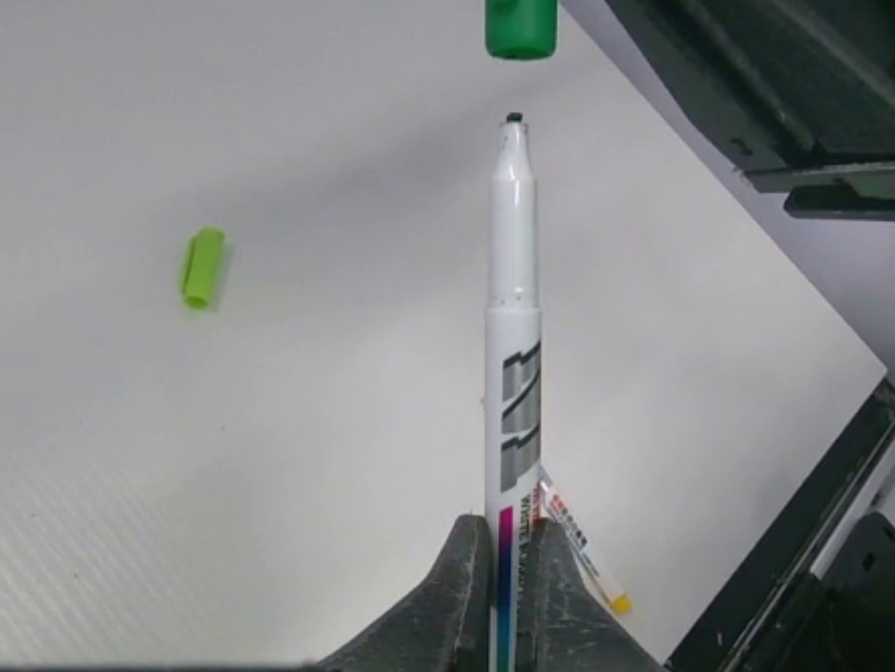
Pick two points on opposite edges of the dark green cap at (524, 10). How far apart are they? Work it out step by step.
Actual size ≈ 1.0 cm
Opposite edges: (487, 10), (556, 10)
Size in pixels = 556 - 487 = 69 px
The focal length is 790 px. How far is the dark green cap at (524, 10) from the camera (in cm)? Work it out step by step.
Distance = focal length * actual size / size in pixels = 790 * 1.0 / 69 = 11.4 cm
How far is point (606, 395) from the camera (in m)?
0.46
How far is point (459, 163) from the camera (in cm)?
48.7
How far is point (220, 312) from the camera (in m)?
0.36
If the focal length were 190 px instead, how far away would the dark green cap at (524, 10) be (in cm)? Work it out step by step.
Distance = focal length * actual size / size in pixels = 190 * 1.0 / 69 = 2.8 cm
